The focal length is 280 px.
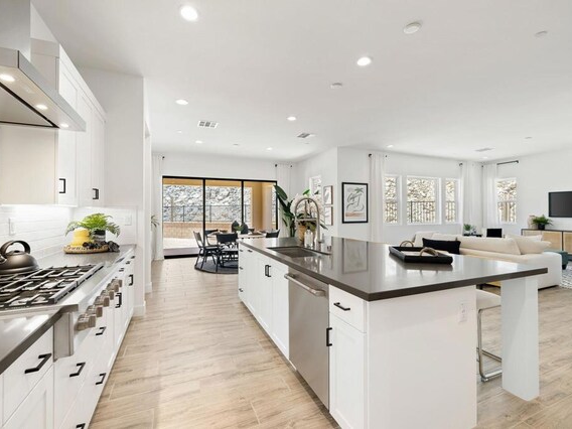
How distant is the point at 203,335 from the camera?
2908 millimetres

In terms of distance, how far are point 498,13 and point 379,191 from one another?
5567 mm

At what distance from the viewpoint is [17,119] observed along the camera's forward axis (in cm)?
170

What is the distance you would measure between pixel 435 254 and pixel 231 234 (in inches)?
189

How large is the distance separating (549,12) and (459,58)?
78 cm

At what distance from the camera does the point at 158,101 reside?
4.19 meters

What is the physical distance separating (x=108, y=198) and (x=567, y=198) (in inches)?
407

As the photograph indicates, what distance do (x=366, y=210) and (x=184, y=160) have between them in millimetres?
5326

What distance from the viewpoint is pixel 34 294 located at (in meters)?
1.24

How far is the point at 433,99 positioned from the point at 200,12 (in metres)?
3.41

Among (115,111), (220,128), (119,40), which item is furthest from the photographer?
(220,128)

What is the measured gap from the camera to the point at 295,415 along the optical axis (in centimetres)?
176

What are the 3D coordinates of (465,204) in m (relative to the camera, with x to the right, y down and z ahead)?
(5.83, -0.31, 9.05)

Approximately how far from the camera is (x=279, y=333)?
2.41 m

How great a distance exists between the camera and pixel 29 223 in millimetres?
2142

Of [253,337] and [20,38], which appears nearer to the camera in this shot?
[20,38]

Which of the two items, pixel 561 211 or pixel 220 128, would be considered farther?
pixel 561 211

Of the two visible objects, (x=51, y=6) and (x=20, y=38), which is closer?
(x=20, y=38)

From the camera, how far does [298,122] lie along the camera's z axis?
17.1 ft

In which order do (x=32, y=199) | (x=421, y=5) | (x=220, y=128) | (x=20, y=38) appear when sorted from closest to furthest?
1. (x=20, y=38)
2. (x=32, y=199)
3. (x=421, y=5)
4. (x=220, y=128)

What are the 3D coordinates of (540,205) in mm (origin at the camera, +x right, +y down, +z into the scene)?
(7297, -244, 8002)

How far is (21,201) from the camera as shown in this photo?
6.11ft

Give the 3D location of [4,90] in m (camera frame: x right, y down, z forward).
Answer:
(-1.30, -0.58, 1.29)
